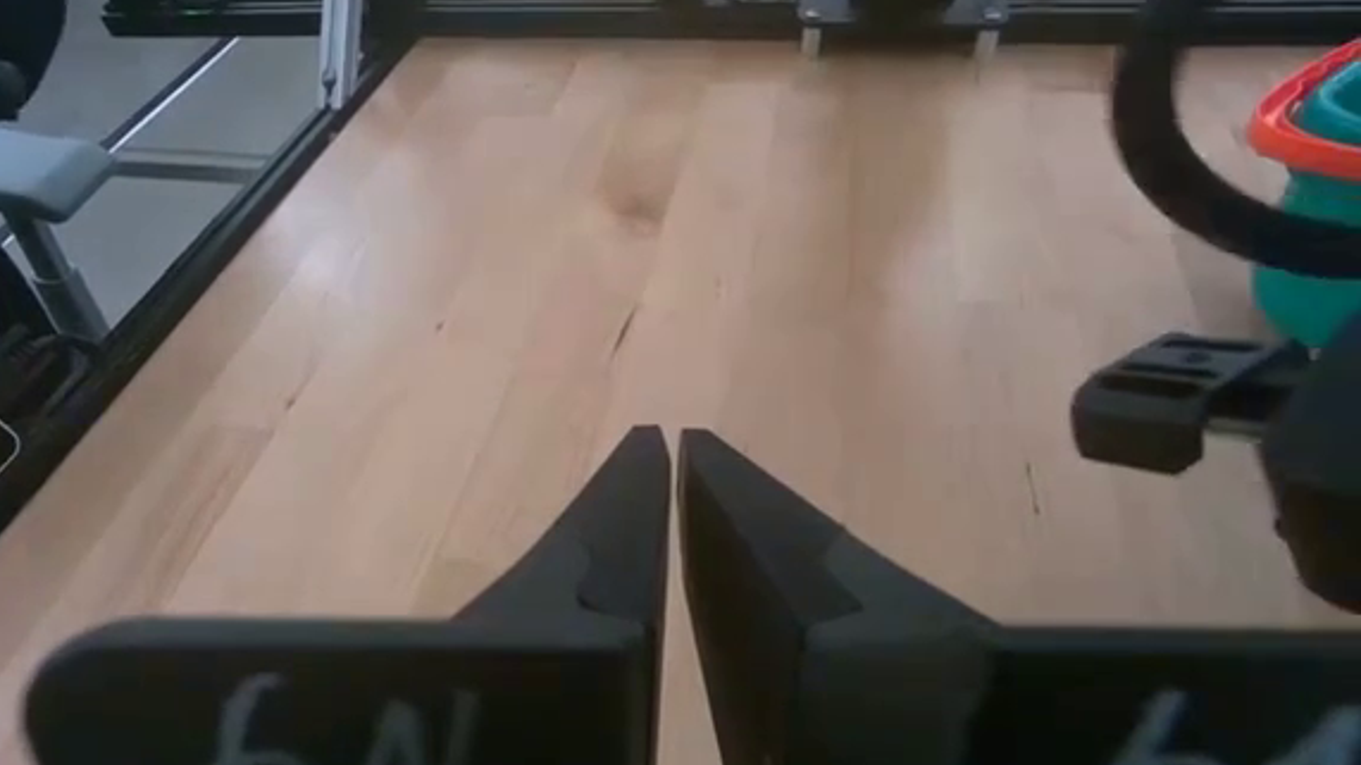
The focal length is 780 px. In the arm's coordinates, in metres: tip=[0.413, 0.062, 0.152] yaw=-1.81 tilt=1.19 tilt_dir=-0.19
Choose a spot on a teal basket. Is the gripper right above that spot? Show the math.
Teal basket: pixel (1304, 301)
Going straight down, the gripper lands: below the image
Error right in the image ≈ 0.242 m
Error up in the image ≈ 0.160 m
Image right, in the arm's axes = (cos(yaw), sin(yaw)) = (cos(-1.81), sin(-1.81)) = (-0.237, -0.972)
Image up, in the arm's axes = (-sin(yaw), cos(yaw)) = (0.972, -0.237)
Move = error right × image right + error up × image up = 0.242 × (-0.237, -0.972) + 0.160 × (0.972, -0.237) = (0.098, -0.273) m
Goal = tip + move = (0.413, 0.062) + (0.098, -0.273) = (0.511, -0.211) m
Distance to move = √(0.098² + (-0.273)²) = 0.290 m
Lined up (within 0.02 m)? 0.290 ≥ 0.02, so no
